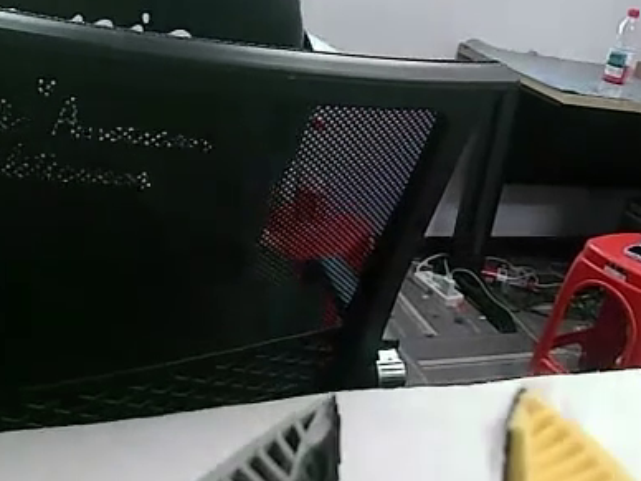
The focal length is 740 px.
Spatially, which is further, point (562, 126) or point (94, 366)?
point (562, 126)

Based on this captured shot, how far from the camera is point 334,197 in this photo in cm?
52.6

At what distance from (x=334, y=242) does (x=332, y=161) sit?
0.083 m

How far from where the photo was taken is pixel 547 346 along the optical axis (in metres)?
1.584

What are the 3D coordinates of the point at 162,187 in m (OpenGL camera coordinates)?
(-0.095, 0.032, -0.470)

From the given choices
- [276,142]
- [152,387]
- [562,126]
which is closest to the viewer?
[276,142]

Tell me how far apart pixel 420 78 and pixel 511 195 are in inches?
69.63

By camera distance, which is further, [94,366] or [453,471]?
[94,366]

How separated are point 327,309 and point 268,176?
16.0 cm

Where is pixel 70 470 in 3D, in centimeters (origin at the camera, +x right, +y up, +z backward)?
(-11.9, -11.0, -37.1)

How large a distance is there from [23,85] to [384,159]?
225 mm

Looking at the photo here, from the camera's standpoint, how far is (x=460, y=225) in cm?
214.3

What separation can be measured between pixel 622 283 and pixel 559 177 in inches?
27.87

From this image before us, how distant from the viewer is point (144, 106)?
0.423 meters

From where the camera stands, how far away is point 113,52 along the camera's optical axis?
39.1 centimetres

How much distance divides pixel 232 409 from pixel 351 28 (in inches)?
66.22

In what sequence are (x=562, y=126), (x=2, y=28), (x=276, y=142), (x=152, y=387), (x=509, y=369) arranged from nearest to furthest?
(x=2, y=28) < (x=276, y=142) < (x=152, y=387) < (x=509, y=369) < (x=562, y=126)

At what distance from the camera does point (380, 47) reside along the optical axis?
200.1 cm

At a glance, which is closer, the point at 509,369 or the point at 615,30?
the point at 509,369

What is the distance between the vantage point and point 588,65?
2032mm

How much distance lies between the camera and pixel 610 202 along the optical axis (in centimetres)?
221.1

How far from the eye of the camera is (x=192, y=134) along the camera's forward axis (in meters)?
0.446

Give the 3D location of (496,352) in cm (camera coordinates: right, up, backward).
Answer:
(41.8, -26.8, -173.6)
